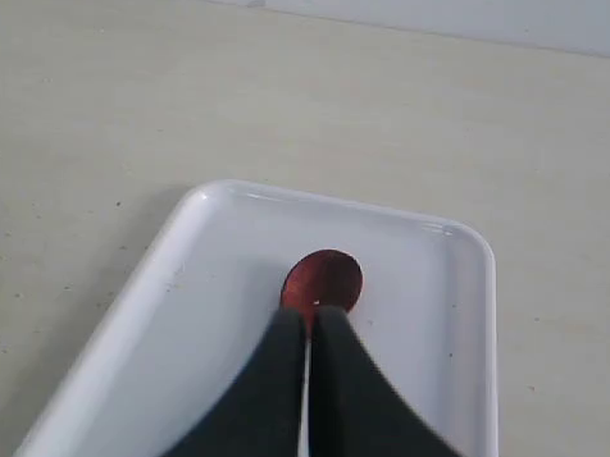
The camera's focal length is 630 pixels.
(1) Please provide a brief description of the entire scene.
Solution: A shallow white container with rounded corners rests on a pale beige surface. A dark reddish-brown, rounded object is visible within its outline, and a dark, blurred shape extends upward from the bottom edge of the picture.
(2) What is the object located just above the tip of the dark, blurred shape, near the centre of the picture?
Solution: It is a smooth, dark reddish-brown, oval object that resembles the head of a spoon.
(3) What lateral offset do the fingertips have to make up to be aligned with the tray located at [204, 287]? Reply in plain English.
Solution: 6.3 centimetres left, more or less.
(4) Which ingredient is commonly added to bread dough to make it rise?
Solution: Yeast
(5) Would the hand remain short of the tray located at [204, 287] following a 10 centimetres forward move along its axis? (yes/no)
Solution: Yes
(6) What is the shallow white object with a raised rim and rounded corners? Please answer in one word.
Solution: Tray
